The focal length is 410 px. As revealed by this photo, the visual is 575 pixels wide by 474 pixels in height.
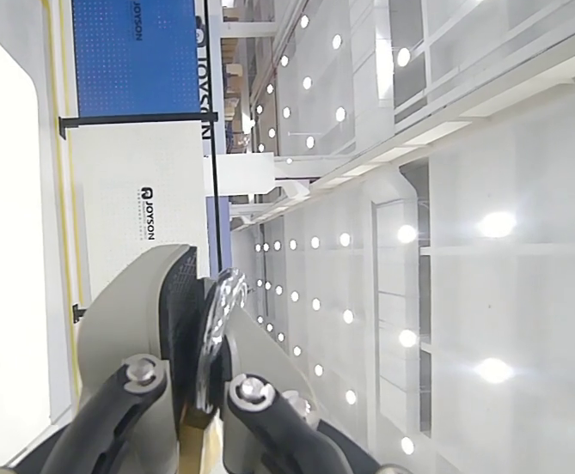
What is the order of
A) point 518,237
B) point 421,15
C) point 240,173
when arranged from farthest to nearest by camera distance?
point 240,173 → point 421,15 → point 518,237

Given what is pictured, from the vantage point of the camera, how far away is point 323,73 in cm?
879.2

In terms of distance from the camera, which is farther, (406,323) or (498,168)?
(406,323)

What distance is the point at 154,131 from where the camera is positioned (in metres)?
3.166

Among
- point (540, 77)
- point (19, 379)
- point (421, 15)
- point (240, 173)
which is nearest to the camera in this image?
point (19, 379)

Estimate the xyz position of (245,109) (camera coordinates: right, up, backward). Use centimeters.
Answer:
(-97.1, 288.9, -972.4)

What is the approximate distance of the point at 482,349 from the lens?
6.911 meters

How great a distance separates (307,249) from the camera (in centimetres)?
1034.0

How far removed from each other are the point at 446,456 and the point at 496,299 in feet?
10.106

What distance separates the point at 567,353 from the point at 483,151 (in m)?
3.081

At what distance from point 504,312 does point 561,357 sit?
944 mm

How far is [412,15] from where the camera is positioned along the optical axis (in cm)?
728.8

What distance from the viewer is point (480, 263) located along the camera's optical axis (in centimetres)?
692.5

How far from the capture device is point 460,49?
6.539 m

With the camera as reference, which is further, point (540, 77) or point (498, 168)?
point (498, 168)

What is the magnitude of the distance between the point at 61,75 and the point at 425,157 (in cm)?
627.4

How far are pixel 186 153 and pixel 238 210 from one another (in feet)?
23.019

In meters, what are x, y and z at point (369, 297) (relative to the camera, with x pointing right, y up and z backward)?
(1.642, -1.242, -8.723)

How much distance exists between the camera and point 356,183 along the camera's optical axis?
8.970m

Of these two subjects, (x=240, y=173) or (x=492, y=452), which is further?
(x=240, y=173)

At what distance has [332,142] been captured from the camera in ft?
29.169

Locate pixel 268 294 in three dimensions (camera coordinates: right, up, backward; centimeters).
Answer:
(-47.7, -149.5, -1071.2)

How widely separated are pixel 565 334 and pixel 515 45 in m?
3.791
